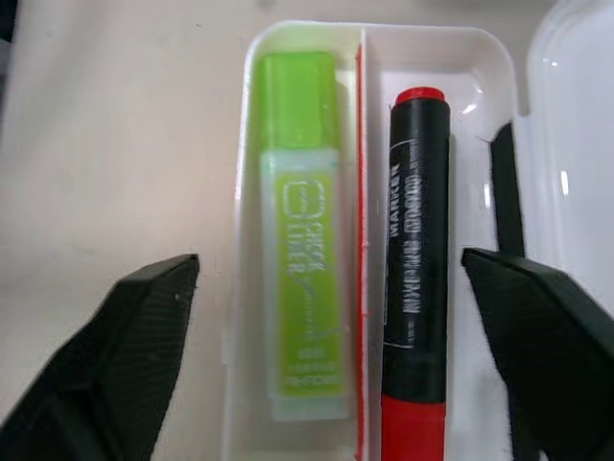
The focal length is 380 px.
Input: For this image, determine the depth of point (x=351, y=138).
Output: 14.0 cm
Input: Is there a light-green marker in view?
Output: Yes
